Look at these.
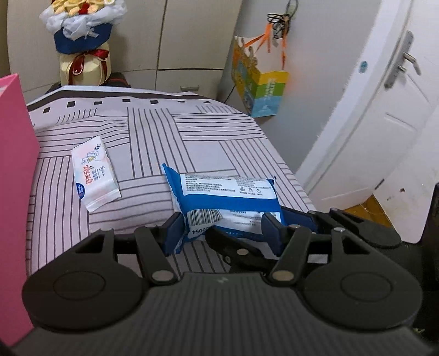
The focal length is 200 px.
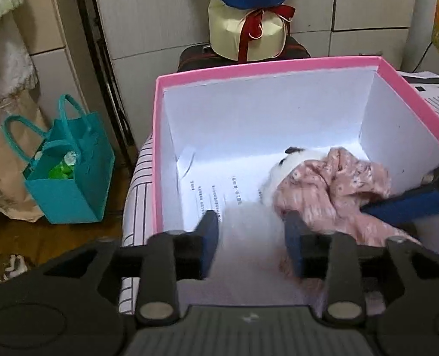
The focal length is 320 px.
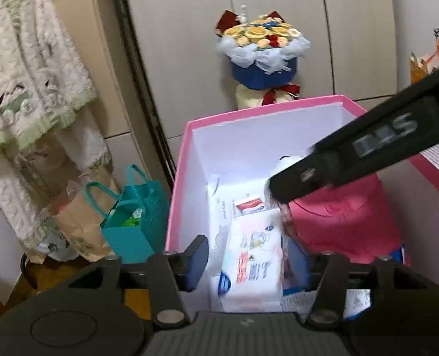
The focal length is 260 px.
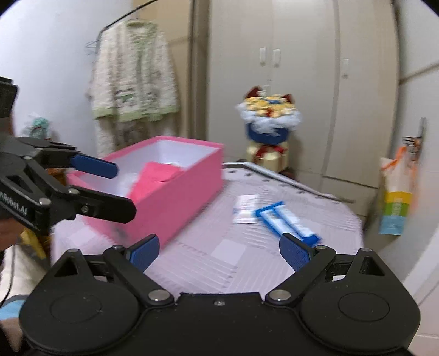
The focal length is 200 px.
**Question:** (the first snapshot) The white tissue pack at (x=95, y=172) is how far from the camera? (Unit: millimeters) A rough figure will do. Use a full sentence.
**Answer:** Relative to the camera, the white tissue pack at (x=95, y=172) sits at a depth of 181 millimeters.

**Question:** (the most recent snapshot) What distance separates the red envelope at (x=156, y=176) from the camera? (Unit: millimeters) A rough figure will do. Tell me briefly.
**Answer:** The depth of the red envelope at (x=156, y=176) is 387 millimeters.

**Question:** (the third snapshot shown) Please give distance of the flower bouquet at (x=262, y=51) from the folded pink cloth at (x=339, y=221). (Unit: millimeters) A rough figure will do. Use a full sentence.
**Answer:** A string stretched from the flower bouquet at (x=262, y=51) to the folded pink cloth at (x=339, y=221) would measure 562 millimeters.

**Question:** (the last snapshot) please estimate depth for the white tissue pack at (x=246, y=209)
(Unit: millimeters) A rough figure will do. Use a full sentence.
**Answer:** The white tissue pack at (x=246, y=209) has a depth from the camera of 411 millimeters.

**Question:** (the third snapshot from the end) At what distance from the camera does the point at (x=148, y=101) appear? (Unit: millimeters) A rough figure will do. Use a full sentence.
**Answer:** Looking through the camera, the point at (x=148, y=101) is about 1007 millimeters away.

